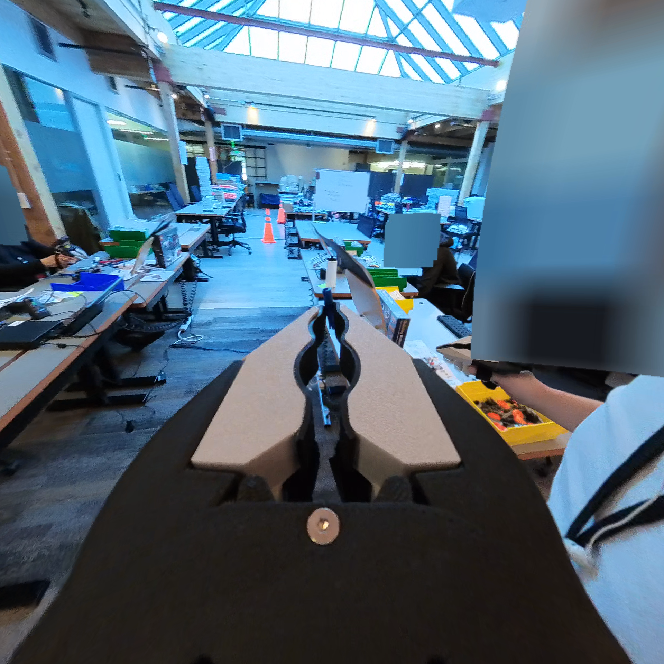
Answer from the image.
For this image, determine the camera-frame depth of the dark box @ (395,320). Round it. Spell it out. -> Four feet
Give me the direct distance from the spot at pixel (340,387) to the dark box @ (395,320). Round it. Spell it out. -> Four feet
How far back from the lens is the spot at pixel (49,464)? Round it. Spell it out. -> Five feet
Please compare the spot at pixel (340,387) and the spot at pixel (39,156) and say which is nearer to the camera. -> The spot at pixel (340,387)
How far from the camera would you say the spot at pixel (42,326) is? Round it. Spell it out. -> Four feet
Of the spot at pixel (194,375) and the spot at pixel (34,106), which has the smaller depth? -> The spot at pixel (194,375)
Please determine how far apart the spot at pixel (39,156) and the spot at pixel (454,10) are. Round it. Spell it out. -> Nineteen feet
